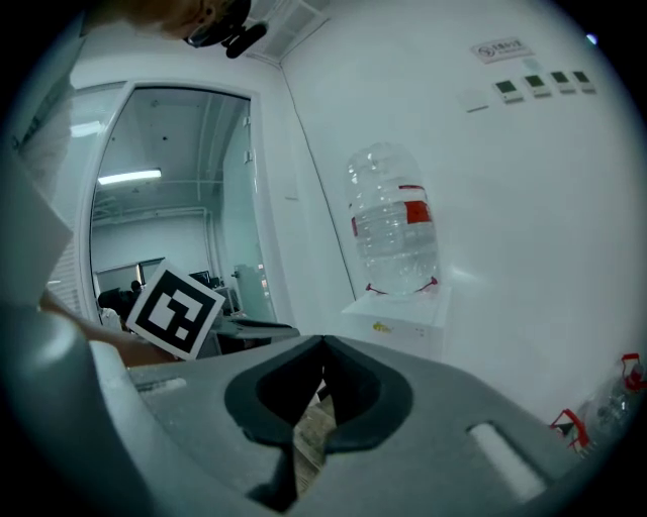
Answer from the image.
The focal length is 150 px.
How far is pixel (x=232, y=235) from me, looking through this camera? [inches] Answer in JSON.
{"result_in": 54.1}

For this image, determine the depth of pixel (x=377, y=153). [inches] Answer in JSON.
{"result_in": 14.5}

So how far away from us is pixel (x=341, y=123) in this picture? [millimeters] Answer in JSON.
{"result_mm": 644}

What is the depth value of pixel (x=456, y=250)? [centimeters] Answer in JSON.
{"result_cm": 43.1}

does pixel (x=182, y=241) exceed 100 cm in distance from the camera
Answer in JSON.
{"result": true}

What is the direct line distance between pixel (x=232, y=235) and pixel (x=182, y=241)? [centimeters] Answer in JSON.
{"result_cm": 318.3}

